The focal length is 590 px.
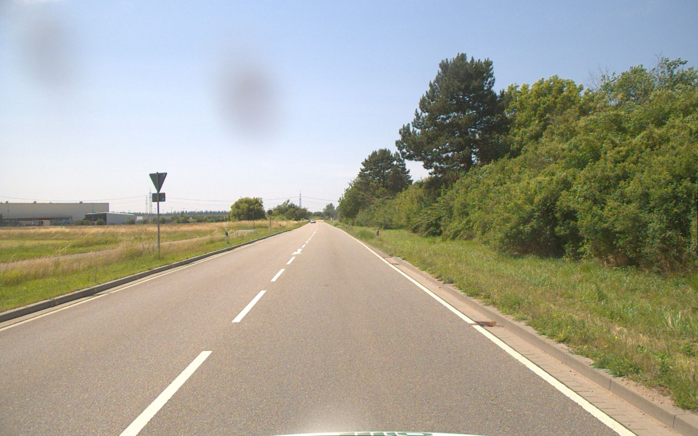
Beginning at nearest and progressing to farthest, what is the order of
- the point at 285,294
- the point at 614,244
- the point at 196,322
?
the point at 196,322 < the point at 285,294 < the point at 614,244

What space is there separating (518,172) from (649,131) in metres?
14.5

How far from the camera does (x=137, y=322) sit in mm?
9492

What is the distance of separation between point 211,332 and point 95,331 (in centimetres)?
192

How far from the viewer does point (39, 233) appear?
6942cm

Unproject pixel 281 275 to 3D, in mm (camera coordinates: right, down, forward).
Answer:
(-2082, 1639, 16629)

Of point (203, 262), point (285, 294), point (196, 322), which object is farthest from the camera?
point (203, 262)

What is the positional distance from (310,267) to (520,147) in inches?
1023

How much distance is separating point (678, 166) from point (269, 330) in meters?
10.5

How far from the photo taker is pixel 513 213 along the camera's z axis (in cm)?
2053

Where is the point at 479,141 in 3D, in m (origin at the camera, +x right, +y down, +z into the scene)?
(9.85, -5.51, 46.45)

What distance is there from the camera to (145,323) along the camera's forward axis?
9.21 meters

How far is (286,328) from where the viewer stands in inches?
329

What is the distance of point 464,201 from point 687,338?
1002 inches

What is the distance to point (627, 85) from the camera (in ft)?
82.7

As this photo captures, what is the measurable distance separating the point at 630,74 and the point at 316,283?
1923 cm

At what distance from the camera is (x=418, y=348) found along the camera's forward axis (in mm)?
7041

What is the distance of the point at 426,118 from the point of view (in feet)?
144

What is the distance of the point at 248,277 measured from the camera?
647 inches

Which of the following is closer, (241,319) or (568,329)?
(568,329)

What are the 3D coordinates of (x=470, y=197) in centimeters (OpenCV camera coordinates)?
(660, -92, 3342)

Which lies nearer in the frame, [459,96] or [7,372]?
[7,372]

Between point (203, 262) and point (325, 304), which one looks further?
point (203, 262)
